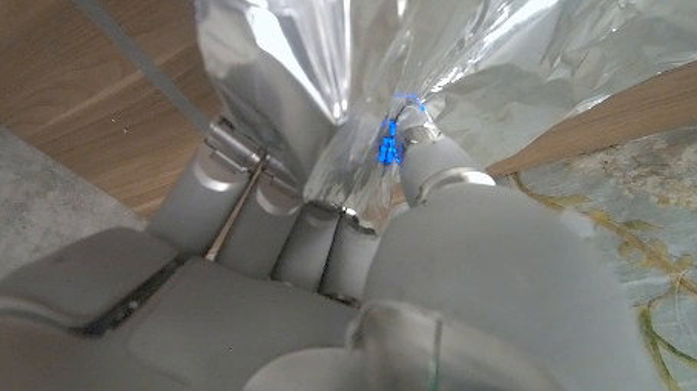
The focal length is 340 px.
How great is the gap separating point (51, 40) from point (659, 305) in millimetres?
643

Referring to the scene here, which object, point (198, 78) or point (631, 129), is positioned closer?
point (198, 78)

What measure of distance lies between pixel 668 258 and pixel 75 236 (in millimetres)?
704

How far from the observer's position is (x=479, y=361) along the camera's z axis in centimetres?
5.0

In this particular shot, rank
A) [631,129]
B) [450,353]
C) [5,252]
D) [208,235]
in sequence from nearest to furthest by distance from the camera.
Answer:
[450,353]
[208,235]
[5,252]
[631,129]

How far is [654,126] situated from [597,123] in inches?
2.74

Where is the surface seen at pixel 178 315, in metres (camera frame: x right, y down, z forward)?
(-0.032, 0.021, 0.061)

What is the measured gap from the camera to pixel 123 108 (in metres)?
0.38

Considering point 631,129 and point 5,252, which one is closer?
point 5,252

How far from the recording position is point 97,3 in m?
0.29

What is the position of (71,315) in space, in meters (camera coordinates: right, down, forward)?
(-0.047, 0.019, 0.053)

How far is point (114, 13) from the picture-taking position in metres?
0.30

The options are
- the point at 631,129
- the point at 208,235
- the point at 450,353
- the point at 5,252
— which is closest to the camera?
the point at 450,353

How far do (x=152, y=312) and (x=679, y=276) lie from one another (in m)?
0.48

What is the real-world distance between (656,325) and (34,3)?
2.119 feet

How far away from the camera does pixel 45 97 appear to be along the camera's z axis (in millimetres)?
359

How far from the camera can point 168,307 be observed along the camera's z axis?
6.2 cm

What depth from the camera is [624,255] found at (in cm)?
39.9

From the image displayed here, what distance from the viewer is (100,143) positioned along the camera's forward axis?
41.8 cm

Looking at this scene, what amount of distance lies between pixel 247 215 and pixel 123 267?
0.126 feet

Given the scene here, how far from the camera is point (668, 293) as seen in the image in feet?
1.20

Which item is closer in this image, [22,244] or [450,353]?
[450,353]

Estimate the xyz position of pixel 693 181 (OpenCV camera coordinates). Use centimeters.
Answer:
(36.9, -1.3, 41.1)
